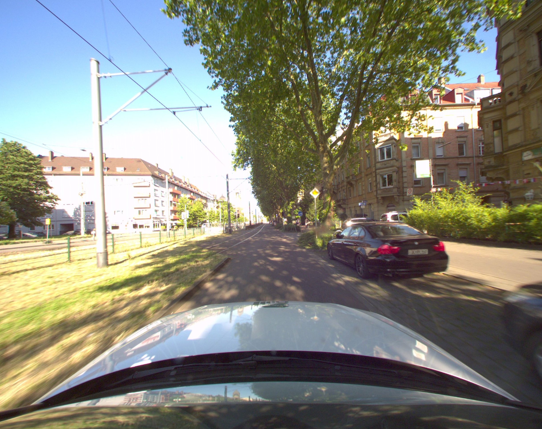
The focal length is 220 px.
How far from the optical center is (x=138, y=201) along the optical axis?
57.7 metres

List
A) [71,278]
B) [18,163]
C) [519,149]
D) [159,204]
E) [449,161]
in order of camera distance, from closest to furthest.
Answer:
[71,278]
[519,149]
[449,161]
[18,163]
[159,204]

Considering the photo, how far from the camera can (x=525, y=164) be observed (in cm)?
1306

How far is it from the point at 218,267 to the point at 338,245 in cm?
399

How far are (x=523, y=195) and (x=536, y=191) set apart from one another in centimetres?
63

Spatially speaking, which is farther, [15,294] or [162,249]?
[162,249]

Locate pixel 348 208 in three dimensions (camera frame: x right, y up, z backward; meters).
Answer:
(14.63, 1.17, -41.31)

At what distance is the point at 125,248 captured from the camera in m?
12.8

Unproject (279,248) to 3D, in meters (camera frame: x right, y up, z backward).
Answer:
(0.48, -1.97, -12.84)

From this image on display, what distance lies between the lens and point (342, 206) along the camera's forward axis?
4149 centimetres

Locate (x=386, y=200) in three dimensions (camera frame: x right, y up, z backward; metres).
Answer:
(15.55, 1.83, -29.45)

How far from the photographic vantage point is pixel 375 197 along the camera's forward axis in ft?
100.0

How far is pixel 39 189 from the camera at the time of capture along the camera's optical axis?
4019 centimetres

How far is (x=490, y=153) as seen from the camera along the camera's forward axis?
14.6m

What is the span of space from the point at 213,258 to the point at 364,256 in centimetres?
625

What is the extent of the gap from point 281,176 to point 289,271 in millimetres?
25721

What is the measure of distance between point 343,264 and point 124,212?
6395 centimetres

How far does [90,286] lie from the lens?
5474 mm

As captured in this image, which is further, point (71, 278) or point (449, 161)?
point (449, 161)

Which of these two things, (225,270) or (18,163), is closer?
(225,270)

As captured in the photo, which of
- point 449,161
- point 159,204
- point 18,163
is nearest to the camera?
point 449,161

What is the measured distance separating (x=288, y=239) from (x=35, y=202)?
45.1m

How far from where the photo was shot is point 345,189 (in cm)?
4160
